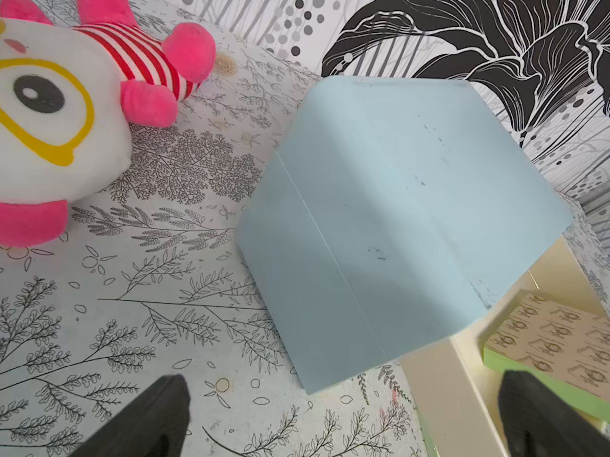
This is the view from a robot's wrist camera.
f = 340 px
Distance between end-effector fingertips and the chest at pixel (398, 206) (m)?
0.077 m
